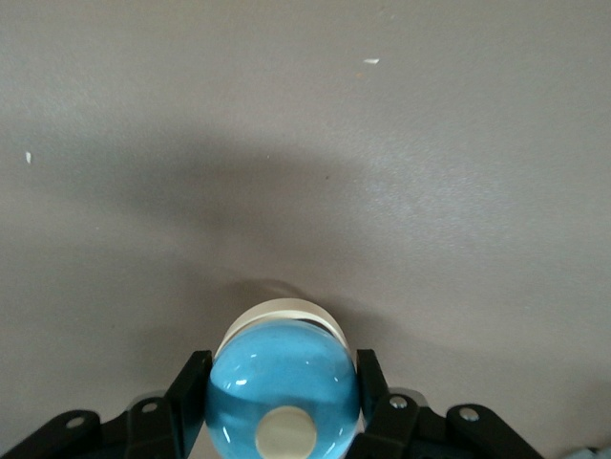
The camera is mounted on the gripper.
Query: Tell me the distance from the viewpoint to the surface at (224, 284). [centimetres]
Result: about 18cm
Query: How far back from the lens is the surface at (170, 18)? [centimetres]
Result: about 16cm
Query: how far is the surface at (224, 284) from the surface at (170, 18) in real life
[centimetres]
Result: about 12cm
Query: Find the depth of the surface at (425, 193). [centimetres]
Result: about 17cm
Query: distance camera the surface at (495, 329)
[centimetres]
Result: about 18cm
